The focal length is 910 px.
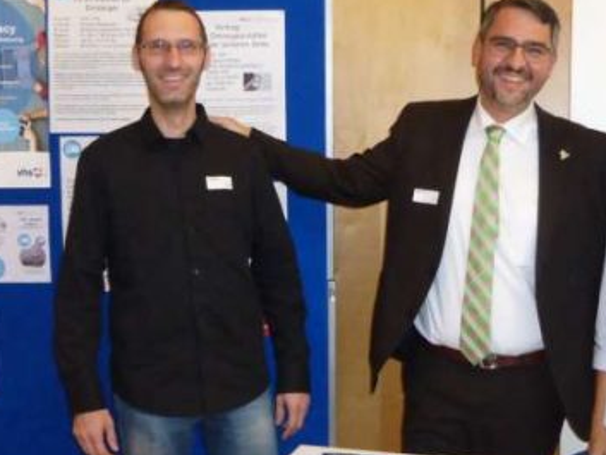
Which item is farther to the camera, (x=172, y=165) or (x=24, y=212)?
(x=24, y=212)

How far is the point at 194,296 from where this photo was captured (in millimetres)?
2088

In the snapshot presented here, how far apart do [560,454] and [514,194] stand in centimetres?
92

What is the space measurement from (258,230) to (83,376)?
53cm

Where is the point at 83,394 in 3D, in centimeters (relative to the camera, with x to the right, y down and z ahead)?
(-50, 38, 210)

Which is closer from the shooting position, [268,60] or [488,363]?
[488,363]

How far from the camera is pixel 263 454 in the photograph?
2179mm

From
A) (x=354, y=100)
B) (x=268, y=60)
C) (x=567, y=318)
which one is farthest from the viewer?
(x=354, y=100)

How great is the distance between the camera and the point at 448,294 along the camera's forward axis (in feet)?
6.93

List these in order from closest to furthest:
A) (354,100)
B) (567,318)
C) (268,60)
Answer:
(567,318) < (268,60) < (354,100)

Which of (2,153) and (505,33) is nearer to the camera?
(505,33)

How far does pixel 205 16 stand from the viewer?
264cm

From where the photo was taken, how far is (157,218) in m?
2.08

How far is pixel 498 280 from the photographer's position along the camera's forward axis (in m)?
2.09

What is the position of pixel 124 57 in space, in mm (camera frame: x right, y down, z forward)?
(-513, -489, 2640)

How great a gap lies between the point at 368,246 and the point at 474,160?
101 cm

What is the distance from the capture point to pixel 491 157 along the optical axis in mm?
2158

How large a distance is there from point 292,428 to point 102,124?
105 centimetres

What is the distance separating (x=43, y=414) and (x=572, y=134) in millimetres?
1730

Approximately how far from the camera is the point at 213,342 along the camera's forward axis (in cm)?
210

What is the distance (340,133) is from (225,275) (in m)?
1.17

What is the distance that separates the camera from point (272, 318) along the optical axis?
226 centimetres

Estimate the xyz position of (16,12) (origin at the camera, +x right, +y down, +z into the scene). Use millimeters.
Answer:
(-823, -617, 2647)
